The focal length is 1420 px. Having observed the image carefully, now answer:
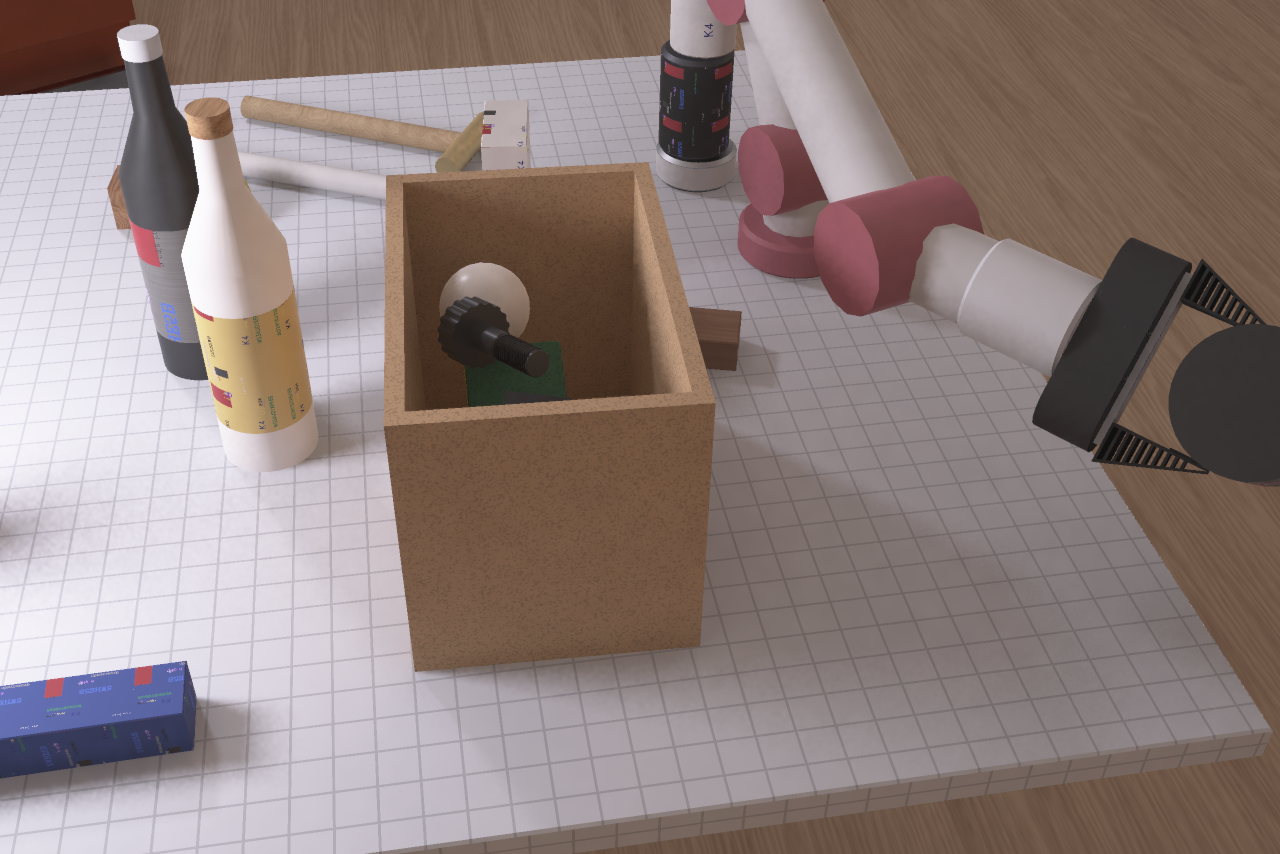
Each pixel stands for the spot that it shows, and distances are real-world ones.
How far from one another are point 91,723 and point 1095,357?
2.275 feet

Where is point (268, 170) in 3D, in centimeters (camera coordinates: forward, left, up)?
(148.1, 38.6, 26.7)

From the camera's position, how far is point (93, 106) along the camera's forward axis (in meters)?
1.623

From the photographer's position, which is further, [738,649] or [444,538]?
[738,649]

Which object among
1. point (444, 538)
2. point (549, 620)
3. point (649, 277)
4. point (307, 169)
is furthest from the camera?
point (307, 169)

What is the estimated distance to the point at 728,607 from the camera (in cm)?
103.7

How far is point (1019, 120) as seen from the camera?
9.844ft

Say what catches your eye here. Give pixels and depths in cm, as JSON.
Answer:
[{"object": "bottle", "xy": [160, 197], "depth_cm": 111.9}, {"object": "hammer", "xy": [374, 129], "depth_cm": 155.1}]

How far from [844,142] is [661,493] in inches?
13.48

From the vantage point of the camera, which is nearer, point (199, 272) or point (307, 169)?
point (199, 272)

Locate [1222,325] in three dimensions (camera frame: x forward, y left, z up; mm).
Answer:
(2431, -995, 173)

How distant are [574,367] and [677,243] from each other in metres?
0.274

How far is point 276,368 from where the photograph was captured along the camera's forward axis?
108.7cm

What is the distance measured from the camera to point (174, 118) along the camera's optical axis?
1.110 metres

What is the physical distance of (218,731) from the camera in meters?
0.943

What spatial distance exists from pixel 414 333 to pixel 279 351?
0.339 feet

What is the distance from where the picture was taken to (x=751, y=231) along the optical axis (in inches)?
53.98

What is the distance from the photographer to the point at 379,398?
47.98 inches
